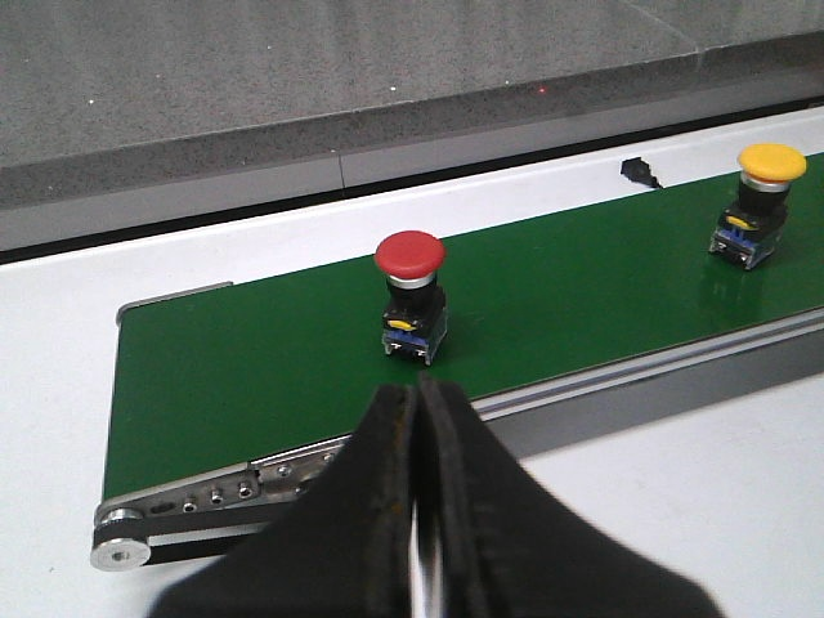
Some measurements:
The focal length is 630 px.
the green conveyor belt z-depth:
38 centimetres
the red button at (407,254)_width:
4 centimetres
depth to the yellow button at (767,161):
38 centimetres
